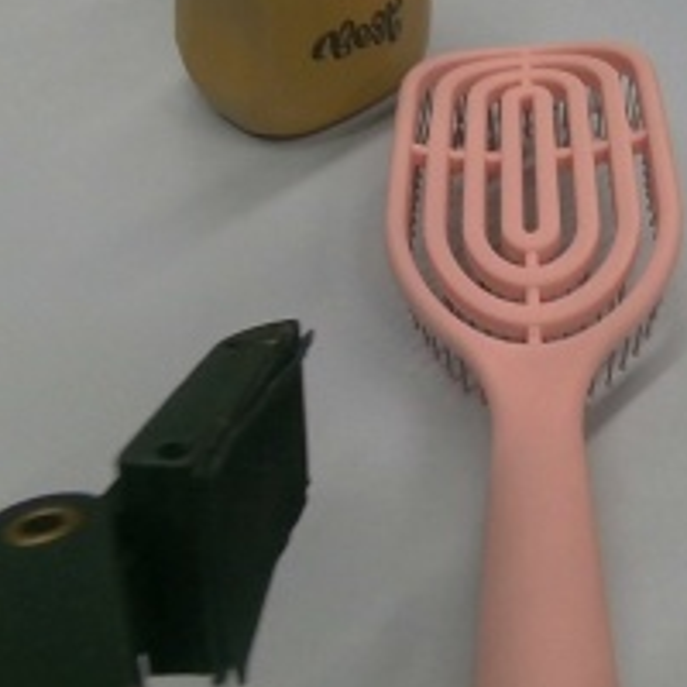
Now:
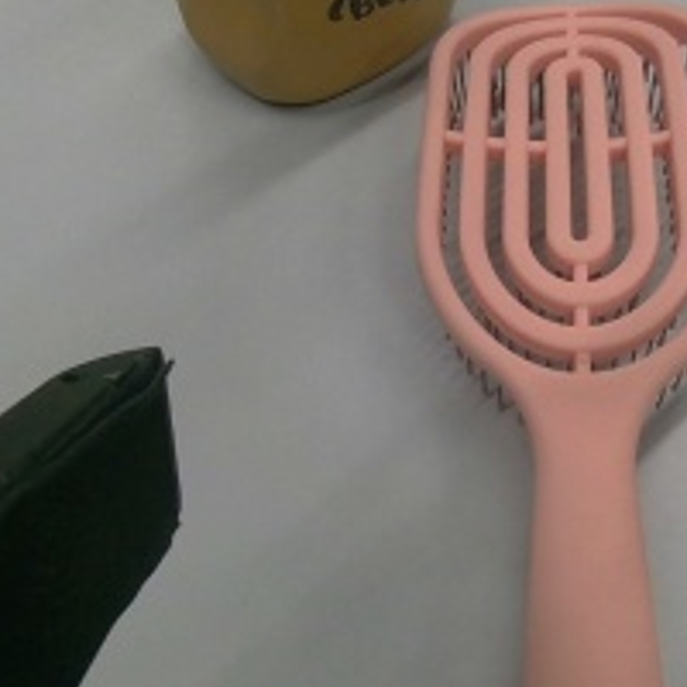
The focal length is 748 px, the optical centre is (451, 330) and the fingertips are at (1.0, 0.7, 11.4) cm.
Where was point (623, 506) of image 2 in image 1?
[570, 454]
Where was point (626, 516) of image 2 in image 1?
[573, 464]
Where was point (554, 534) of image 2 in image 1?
[508, 479]
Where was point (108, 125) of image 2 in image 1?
[113, 156]
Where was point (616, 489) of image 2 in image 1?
[563, 439]
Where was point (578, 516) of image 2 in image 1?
[530, 464]
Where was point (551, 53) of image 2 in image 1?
[506, 83]
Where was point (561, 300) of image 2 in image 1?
[514, 282]
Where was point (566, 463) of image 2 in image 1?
[519, 420]
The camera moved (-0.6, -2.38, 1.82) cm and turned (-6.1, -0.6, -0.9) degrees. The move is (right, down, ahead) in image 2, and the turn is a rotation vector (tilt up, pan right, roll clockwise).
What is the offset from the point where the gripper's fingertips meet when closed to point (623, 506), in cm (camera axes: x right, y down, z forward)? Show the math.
Match in image 1: (570, 454)
Lens distortion: small
Without the rotation = (570, 454) rotated by (6.1, 0.6, 0.9) degrees = (575, 375)
Shift in y = 375 − 506 = -131 px
Pixels from centre = 375 − 330 = 45 px
Depth = (focal length × move down − pixels from centre × move ahead) / shift = (748 × (-2.38) − 45 × 1.82) / (-131) = (-1780.24 − 81.9) / (-131) = -1862.14 / (-131) = 14.2 cm
Right of the camera = (x − centre x) × depth / focal length = (623 − 451) × 14.2 / 748 = 3.3 cm
Down from the camera = (y − centre y) × depth / focal length = (506 − 330) × 14.2 / 748 = 3.3 cm
Offset = (right, down, depth) − fingertips = (3.3, 3.3, 14.2) − (1.0, 0.7, 11.4) = (2.3, 2.6, 2.8) cm
Between the fingers? no
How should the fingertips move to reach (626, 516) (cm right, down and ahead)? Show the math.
Match in image 1: (573, 464)
Lens distortion: small
Without the rotation = (573, 464) rotated by (6.1, 0.6, 0.9) degrees = (578, 385)
Shift in y = 385 − 516 = -131 px
Pixels from centre = 385 − 330 = 55 px
Depth = (focal length × move down − pixels from centre × move ahead) / shift = (748 × (-2.38) − 55 × 1.82) / (-131) = (-1780.24 − 100.1) / (-131) = -1880.34 / (-131) = 14.4 cm
Right of the camera = (x − centre x) × depth / focal length = (626 − 451) × 14.4 / 748 = 3.4 cm
Down from the camera = (y − centre y) × depth / focal length = (516 − 330) × 14.4 / 748 = 3.6 cm
Offset = (right, down, depth) − fingertips = (3.4, 3.6, 14.4) − (1.0, 0.7, 11.4) = (2.4, 2.9, 3.0) cm
Between the fingers? no
